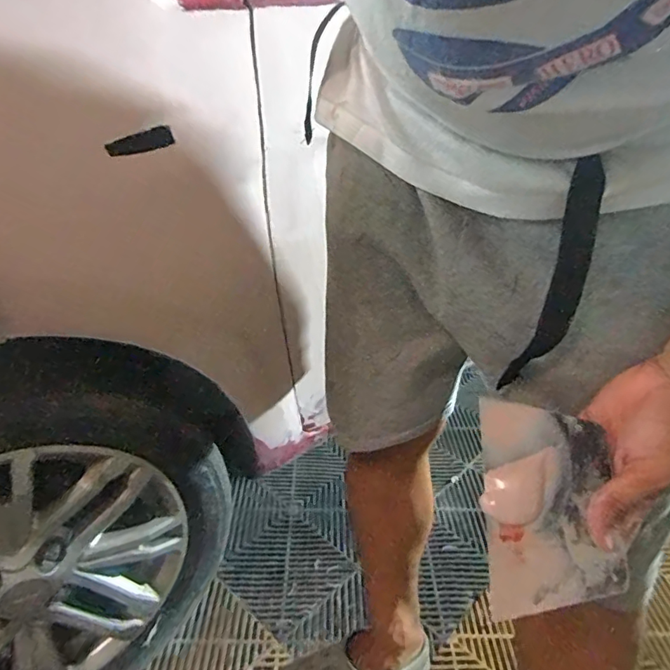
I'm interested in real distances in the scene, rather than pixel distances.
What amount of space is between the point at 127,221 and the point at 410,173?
1.017 feet

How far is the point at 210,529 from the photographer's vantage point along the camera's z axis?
0.76m

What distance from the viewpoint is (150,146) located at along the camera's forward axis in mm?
521

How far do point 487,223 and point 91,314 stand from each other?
406 mm

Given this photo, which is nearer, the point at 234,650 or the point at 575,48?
the point at 575,48

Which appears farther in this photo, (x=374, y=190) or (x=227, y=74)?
(x=227, y=74)

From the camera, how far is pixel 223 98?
568 mm

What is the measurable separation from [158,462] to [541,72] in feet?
1.98

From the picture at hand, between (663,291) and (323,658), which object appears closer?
(663,291)

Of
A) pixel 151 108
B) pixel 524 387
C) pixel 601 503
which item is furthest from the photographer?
pixel 151 108

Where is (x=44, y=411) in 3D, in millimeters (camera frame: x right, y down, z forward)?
(-321, 84, 556)

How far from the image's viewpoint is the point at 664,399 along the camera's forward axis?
34.6 centimetres

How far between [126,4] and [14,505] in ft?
1.81

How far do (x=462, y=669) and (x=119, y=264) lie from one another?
82.1cm

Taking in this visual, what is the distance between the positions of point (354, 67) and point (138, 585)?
734mm

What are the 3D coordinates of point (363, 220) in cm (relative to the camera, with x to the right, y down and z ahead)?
(2.7, -10.7, 46.5)

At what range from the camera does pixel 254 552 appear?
1.01m

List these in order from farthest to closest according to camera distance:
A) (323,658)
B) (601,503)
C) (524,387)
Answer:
(323,658) > (524,387) > (601,503)

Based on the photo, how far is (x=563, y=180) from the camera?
0.36 metres

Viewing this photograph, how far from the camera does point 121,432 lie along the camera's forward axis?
622 mm

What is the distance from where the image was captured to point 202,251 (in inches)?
23.38

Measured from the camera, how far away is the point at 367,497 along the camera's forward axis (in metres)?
0.66

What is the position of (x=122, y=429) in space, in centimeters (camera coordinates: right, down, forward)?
(-26.3, 11.7, 62.3)
